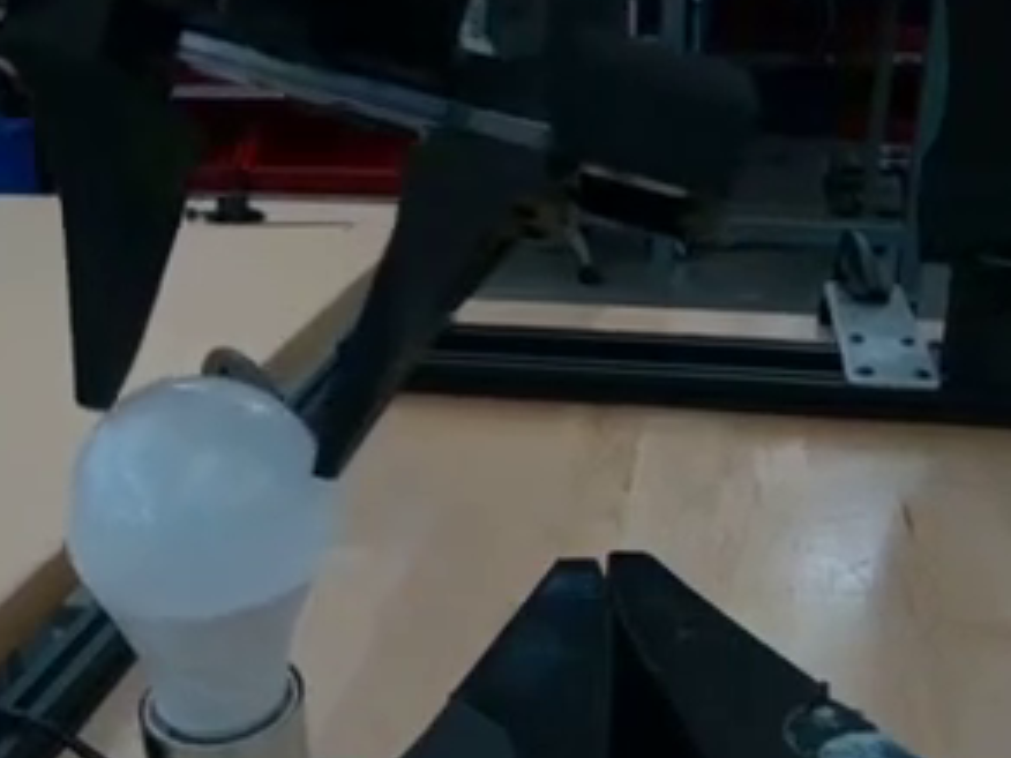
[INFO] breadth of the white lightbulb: 5.6cm
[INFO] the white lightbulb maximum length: 8.8cm
